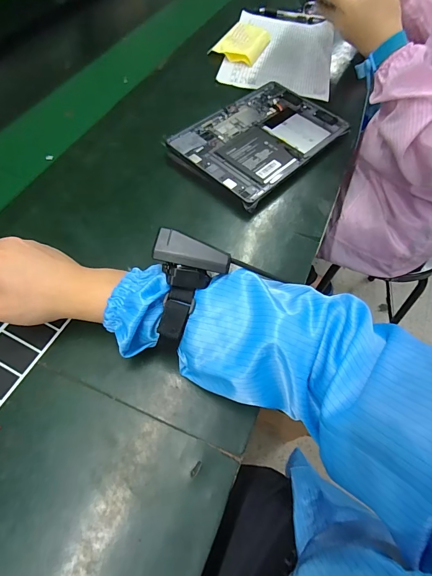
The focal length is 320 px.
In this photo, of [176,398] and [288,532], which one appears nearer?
[176,398]

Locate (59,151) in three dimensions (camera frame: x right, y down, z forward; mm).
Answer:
(-241, -211, 494)

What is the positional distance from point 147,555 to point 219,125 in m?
0.527

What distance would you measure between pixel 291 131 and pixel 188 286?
35.5cm

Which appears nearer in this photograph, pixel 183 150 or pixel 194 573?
pixel 194 573

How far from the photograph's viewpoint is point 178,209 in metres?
0.430

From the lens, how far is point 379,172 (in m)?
0.637

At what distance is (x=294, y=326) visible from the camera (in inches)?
10.03

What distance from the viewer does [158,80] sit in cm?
58.1

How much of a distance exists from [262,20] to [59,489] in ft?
3.000

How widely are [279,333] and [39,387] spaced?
0.767 feet

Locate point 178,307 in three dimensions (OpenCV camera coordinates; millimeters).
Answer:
(-33, 16, 277)

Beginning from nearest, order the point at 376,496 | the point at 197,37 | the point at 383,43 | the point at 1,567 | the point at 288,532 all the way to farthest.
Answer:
the point at 376,496, the point at 1,567, the point at 288,532, the point at 383,43, the point at 197,37

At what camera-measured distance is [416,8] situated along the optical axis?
0.624 meters

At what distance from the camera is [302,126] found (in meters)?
0.508

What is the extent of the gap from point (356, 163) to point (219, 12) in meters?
0.459

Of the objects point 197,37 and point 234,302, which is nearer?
point 234,302

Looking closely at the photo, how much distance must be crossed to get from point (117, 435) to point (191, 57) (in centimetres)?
66.7

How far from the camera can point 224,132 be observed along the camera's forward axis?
0.490m

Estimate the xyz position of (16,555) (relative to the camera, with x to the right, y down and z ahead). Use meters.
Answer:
(-0.150, 0.201, 0.241)

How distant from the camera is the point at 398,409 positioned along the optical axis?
19.3 centimetres

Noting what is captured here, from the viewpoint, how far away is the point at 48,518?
255 mm

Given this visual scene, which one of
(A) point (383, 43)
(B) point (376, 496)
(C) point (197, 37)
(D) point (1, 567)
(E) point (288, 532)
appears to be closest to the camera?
(B) point (376, 496)
